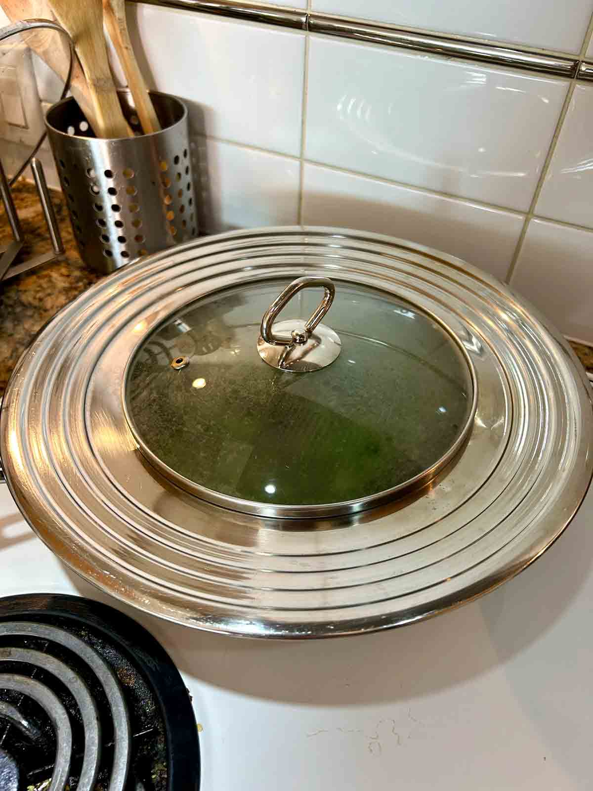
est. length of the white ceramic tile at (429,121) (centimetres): 18.3
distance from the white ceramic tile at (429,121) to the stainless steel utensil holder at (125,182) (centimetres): 23.7
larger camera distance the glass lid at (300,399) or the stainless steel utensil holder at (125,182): stainless steel utensil holder
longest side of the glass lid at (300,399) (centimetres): 22.1
